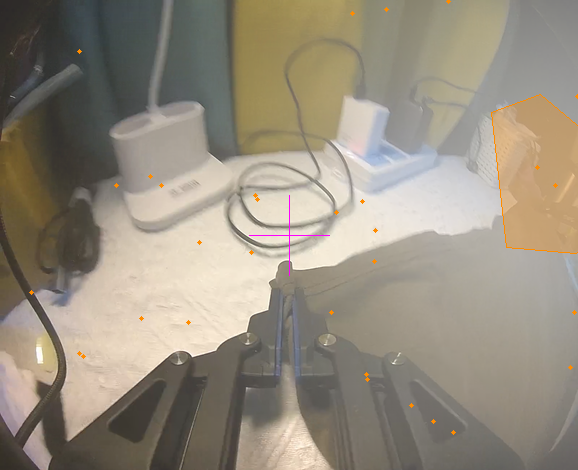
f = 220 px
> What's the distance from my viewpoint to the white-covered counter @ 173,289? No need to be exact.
~124 millimeters
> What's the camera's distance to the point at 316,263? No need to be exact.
~149 millimeters
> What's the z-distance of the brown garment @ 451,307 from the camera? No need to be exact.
~118 millimeters
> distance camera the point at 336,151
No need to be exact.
~226 millimeters
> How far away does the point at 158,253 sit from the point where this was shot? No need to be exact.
~141 millimeters
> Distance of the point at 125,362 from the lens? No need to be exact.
~85 millimeters
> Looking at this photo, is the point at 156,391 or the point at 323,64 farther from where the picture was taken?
the point at 323,64
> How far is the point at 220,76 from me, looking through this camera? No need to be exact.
~167 millimeters
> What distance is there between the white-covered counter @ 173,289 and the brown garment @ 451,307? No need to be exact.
~186 millimeters
